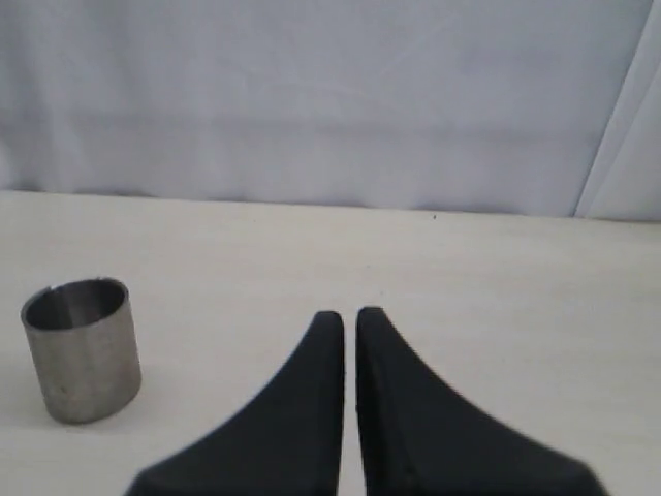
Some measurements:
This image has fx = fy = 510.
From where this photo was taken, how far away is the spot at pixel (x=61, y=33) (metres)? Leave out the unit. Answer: 0.656
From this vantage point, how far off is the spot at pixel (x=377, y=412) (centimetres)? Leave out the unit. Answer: 7.8
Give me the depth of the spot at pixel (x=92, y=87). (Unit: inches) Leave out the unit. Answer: 27.0
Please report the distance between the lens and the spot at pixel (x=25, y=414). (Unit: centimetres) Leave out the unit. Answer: 37.9
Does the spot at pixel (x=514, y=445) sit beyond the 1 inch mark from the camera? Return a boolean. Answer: true
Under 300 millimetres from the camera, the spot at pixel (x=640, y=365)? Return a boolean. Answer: false
